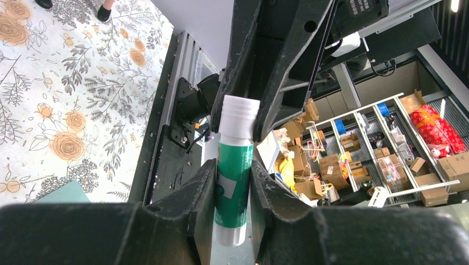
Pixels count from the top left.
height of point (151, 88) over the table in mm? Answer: 0 millimeters
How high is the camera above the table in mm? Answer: 334 millimeters
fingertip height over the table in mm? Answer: 262 millimeters
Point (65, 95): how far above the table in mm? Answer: 0 millimeters
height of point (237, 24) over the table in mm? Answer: 294 millimeters
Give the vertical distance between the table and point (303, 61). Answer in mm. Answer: 320 millimeters
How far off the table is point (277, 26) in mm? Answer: 313 millimeters
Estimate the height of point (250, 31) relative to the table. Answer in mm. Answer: 300 millimeters
